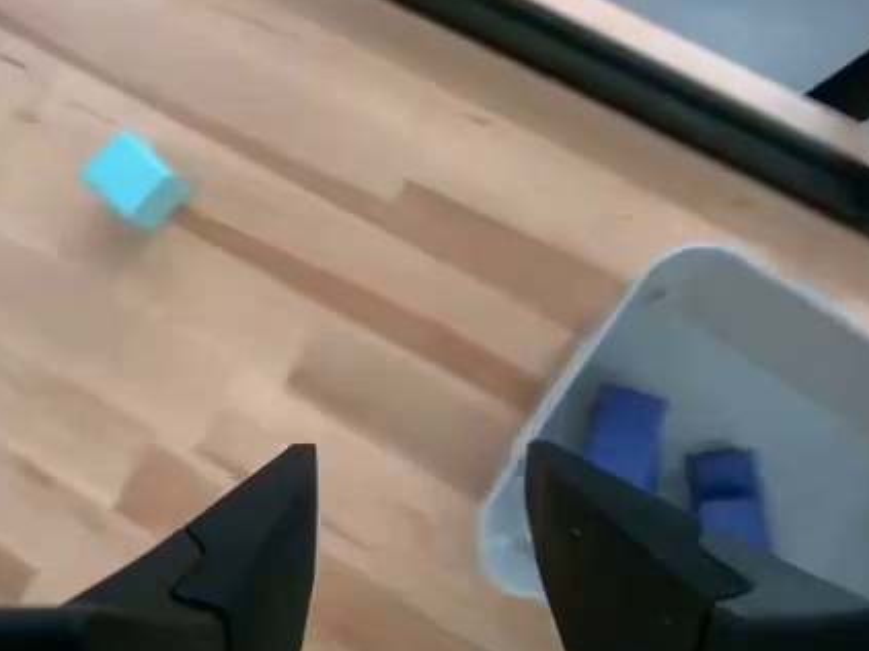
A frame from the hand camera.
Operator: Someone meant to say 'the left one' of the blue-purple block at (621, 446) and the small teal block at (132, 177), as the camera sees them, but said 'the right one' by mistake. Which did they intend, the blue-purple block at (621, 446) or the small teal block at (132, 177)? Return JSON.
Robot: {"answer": "the small teal block"}
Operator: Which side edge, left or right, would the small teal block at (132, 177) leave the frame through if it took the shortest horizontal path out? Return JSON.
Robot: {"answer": "left"}
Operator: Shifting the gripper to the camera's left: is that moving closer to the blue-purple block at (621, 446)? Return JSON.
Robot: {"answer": "no"}
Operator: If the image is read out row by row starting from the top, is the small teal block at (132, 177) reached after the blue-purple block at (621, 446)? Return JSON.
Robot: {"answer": "no"}
